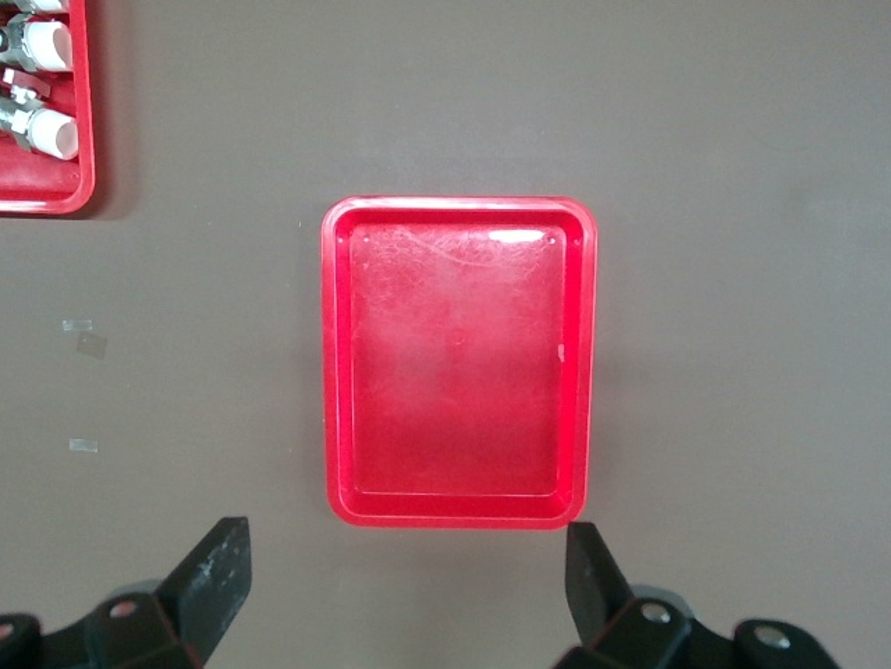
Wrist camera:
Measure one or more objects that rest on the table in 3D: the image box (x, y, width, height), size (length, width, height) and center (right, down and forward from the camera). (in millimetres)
- red plastic tray: [322, 197, 274, 331], [329, 262, 26], [12, 32, 547] mm

